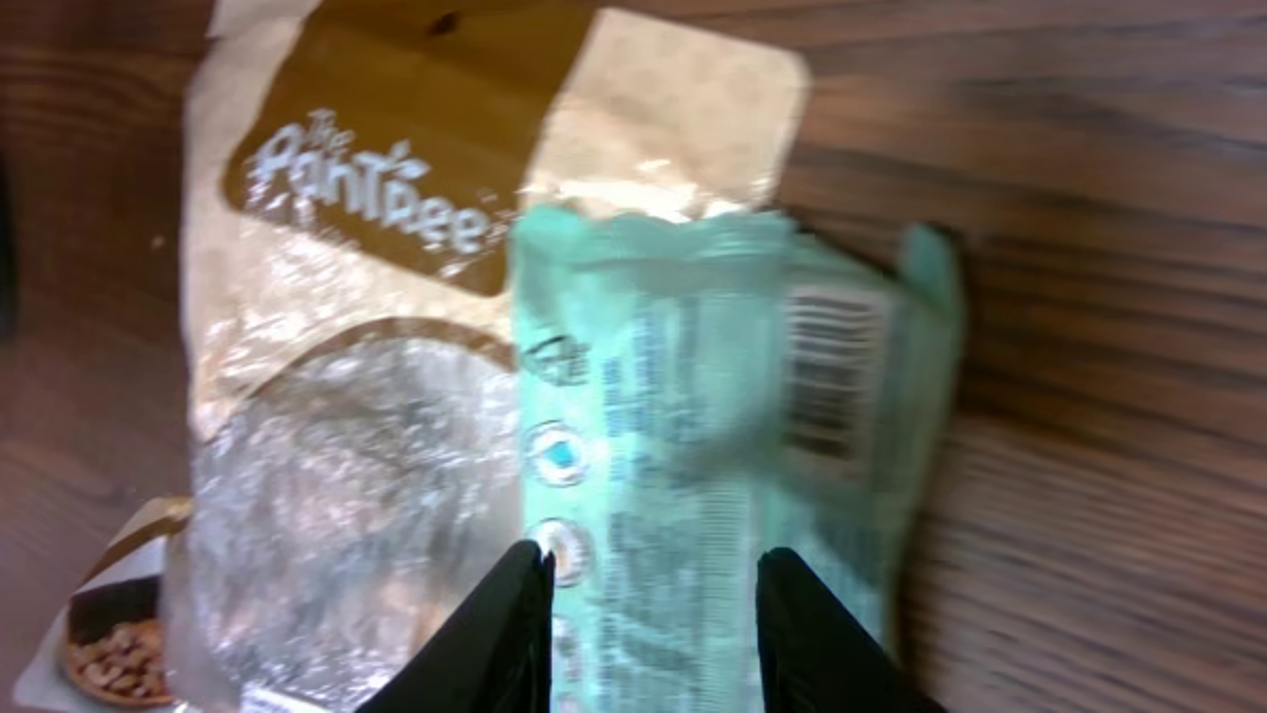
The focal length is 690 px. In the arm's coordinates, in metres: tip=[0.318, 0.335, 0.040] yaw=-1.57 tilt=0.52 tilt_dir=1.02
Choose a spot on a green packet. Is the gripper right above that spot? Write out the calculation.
Green packet: pixel (737, 363)
Going straight down, the gripper lands at: (728, 519)
Offset right in the picture: about 0.001 m
Offset up in the picture: about 0.026 m
Picture right, in the arm's axes = (cos(yaw), sin(yaw)) = (cos(-1.57), sin(-1.57)) = (0.001, -1.000)
Picture up, in the arm's axes = (-sin(yaw), cos(yaw)) = (1.000, 0.001)
Move = offset right * picture right + offset up * picture up = 0.001 * (0.001, -1.000) + 0.026 * (1.000, 0.001) = (0.026, -0.001) m
New position = tip + move = (0.318, 0.335) + (0.026, -0.001) = (0.344, 0.334) m
Length of the move = sqrt(0.026^2 + (-0.001)^2) = 0.026 m
Lined up (within 0.02 m)? 0.026 >= 0.02, so no
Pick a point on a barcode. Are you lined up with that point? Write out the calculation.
Barcode: pixel (837, 317)
Going straight down, the gripper lands at: (728, 519)
Offset right in the picture: about 0.015 m
Offset up in the picture: about 0.034 m
Picture right, in the arm's axes = (cos(yaw), sin(yaw)) = (cos(-1.57), sin(-1.57)) = (0.001, -1.000)
Picture up, in the arm's axes = (-sin(yaw), cos(yaw)) = (1.000, 0.001)
Move = offset right * picture right + offset up * picture up = 0.015 * (0.001, -1.000) + 0.034 * (1.000, 0.001) = (0.034, -0.015) m
New position = tip + move = (0.318, 0.335) + (0.034, -0.015) = (0.352, 0.320) m
Length of the move = sqrt(0.034^2 + (-0.015)^2) = 0.037 m
Lined up (within 0.02 m)? 0.037 >= 0.02, so no
